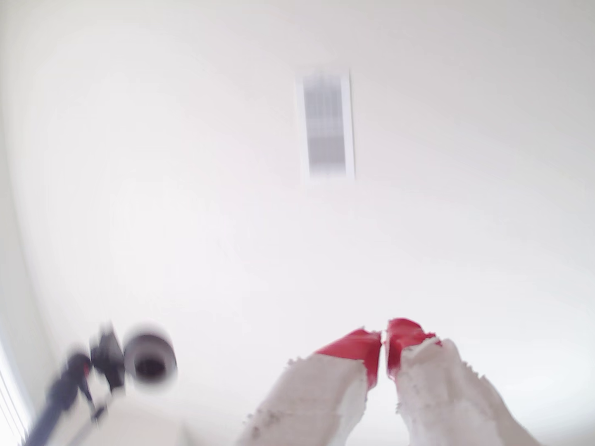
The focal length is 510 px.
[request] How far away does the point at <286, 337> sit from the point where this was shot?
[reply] I'd say 1240 mm.
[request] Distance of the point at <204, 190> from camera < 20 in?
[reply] No
